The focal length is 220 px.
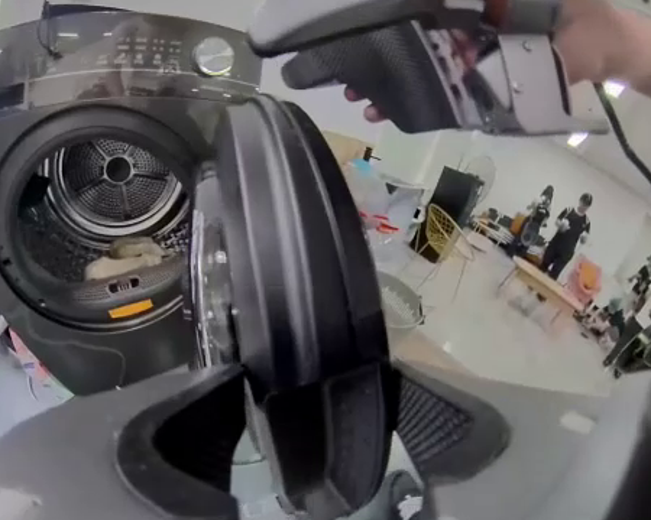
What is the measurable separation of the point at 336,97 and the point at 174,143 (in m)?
1.320

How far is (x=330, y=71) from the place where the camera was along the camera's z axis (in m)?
0.109

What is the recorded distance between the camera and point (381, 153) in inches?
79.32

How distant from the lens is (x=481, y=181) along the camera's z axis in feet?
6.332

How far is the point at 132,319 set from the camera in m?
0.417

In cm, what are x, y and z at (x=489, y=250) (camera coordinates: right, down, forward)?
(260.2, -15.2, 301.8)

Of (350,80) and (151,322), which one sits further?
(151,322)

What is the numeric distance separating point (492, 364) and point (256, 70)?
2022 mm

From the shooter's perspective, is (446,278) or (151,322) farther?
(446,278)

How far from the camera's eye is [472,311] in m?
1.737

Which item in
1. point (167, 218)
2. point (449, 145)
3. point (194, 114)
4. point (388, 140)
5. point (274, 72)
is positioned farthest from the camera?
point (449, 145)

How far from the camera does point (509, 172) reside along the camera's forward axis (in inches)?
134.17

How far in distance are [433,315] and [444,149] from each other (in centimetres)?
289.6

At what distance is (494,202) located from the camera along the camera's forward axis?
383.2 cm

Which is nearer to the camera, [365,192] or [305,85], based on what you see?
[305,85]

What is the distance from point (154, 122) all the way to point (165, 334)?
502mm

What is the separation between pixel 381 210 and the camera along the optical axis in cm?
133.3

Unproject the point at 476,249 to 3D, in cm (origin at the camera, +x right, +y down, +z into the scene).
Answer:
(225.6, -16.4, 290.9)

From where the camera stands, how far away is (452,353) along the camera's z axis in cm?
133.3

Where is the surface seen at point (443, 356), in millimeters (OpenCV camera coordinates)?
(776, 628, 1270)

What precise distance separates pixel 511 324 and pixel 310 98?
252.8cm

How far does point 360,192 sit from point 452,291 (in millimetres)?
1311

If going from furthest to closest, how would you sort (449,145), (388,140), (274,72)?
(449,145), (388,140), (274,72)
